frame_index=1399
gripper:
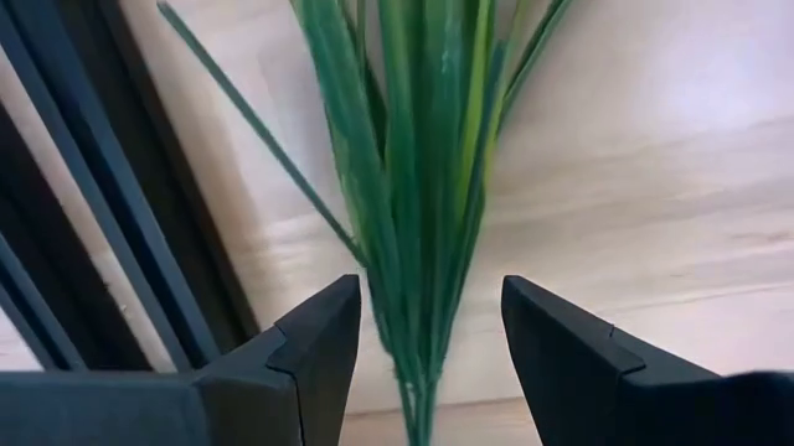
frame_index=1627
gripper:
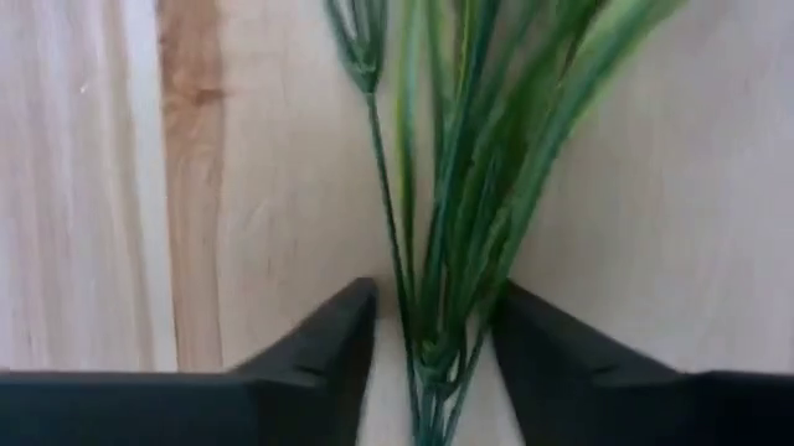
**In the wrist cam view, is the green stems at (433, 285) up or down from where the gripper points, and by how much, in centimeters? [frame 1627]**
Roughly 0.5cm up.

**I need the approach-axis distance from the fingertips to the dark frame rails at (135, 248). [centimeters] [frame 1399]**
Roughly 1.7cm ahead of the tips.

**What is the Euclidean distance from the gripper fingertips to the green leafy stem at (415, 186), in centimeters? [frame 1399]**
Looks like 3.1cm.

